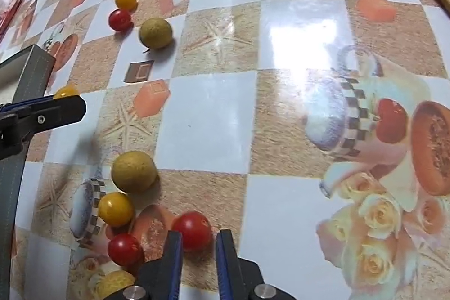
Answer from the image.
Is it the red tomato located at (191, 231) or the yellow tomato located at (114, 208) that's farther from the camera?
1) the yellow tomato
2) the red tomato
=> 1
will need to grip the green-yellow fruit, how wide is it
1) 1.6 cm
2) 2.8 cm
3) 1.0 cm
=> 2
What's the z-distance of the green-yellow fruit from the camera?
1) 15.5 cm
2) 10.9 cm
=> 1
